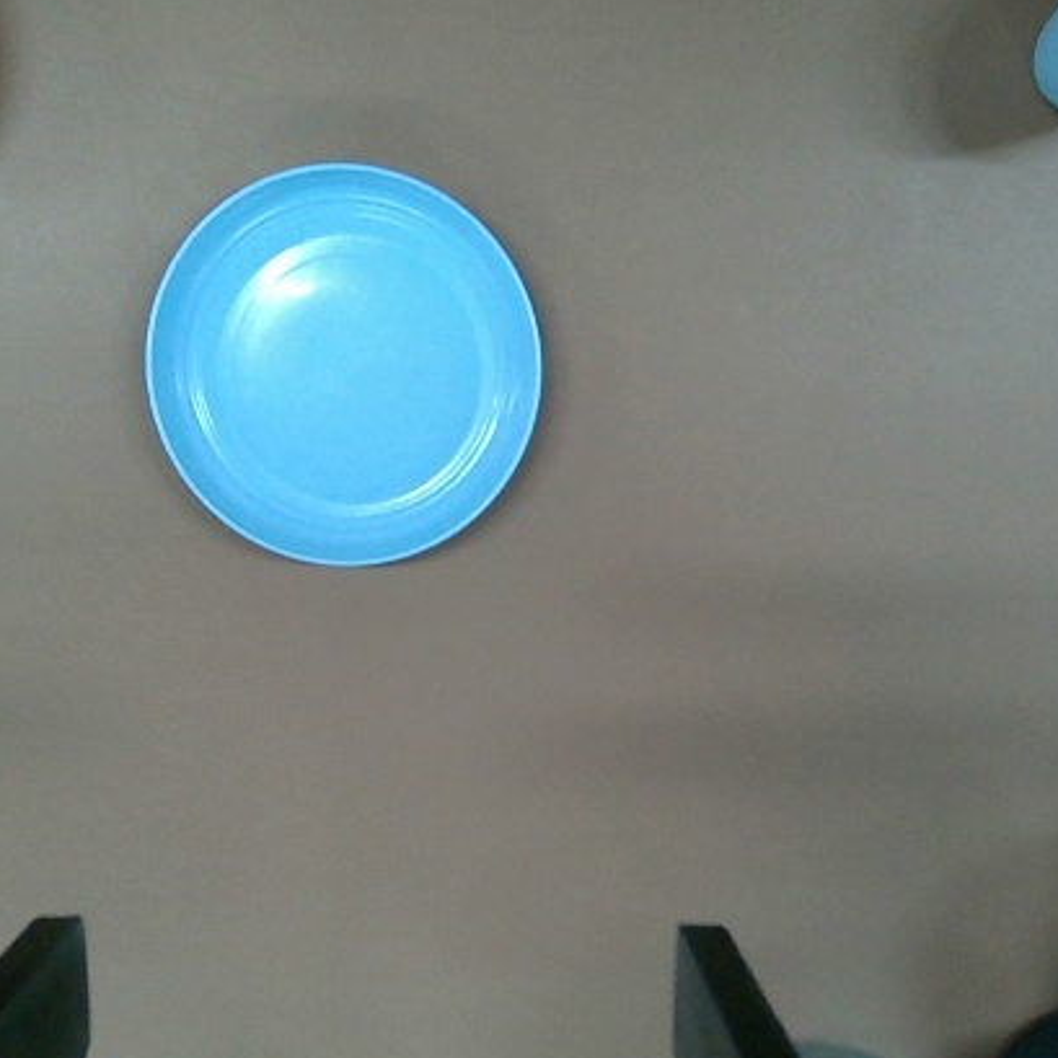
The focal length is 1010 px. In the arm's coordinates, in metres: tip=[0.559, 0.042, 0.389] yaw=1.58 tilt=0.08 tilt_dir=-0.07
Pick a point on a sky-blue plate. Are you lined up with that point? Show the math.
Sky-blue plate: pixel (347, 363)
Where the gripper would land: (433, 554)
Error right in the image ≈ -0.043 m
Error up in the image ≈ 0.102 m
Image right, in the arm's axes = (cos(yaw), sin(yaw)) = (cos(1.58), sin(1.58)) = (-0.009, 1.000)
Image up, in the arm's axes = (-sin(yaw), cos(yaw)) = (-1.000, -0.009)
Move = error right × image right + error up × image up = -0.043 × (-0.009, 1.000) + 0.102 × (-1.000, -0.009) = (-0.102, -0.044) m
New position = tip + move = (0.559, 0.042) + (-0.102, -0.044) = (0.457, -0.002) m
Length of the move = √((-0.102)² + (-0.044)²) = 0.111 m
Lined up (within 0.02 m)? 0.111 ≥ 0.02, so no
